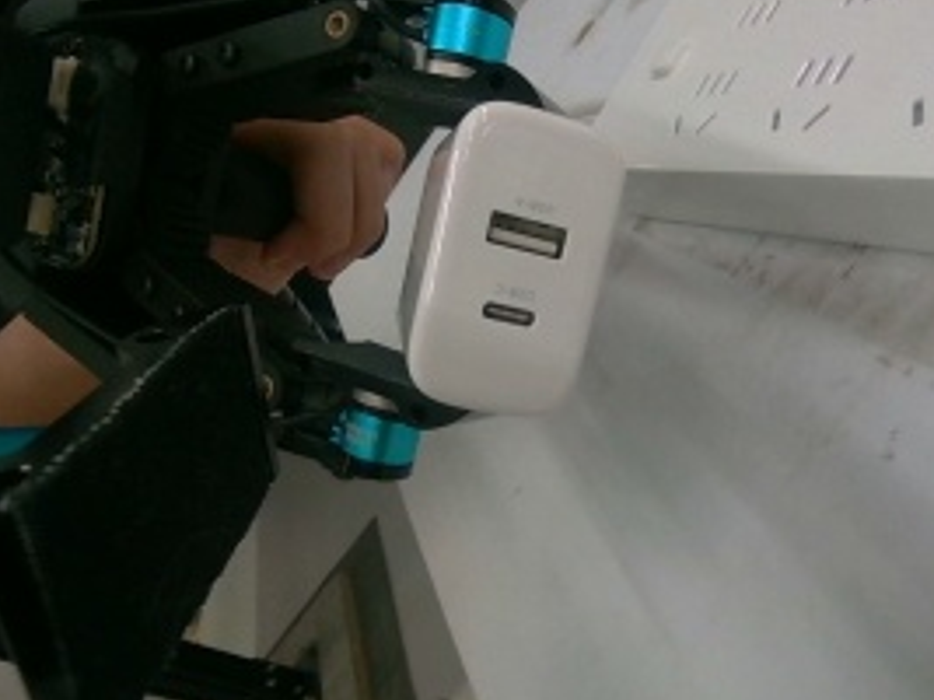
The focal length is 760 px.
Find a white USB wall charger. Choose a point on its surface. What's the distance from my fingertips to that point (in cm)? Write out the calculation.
Where the fingertips would meet: pixel (626, 414), depth ≈ 11.2 cm
White USB wall charger: pixel (519, 211), depth ≈ 11.7 cm
Forward = object depth - fingertip depth = 11.7 - 11.2 = 0.5 cm
Right of the fingertips ≈ -1.6 cm
Down from the fingertips ≈ -3.1 cm
Straight-line distance = sqrt(forward^2 + right^2 + down^2) = sqrt(0.5^2 + (-1.6)^2 + (-3.1)^2) = 3.5 cm
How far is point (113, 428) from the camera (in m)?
0.06
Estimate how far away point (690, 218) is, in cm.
24.3
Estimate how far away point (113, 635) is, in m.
0.06
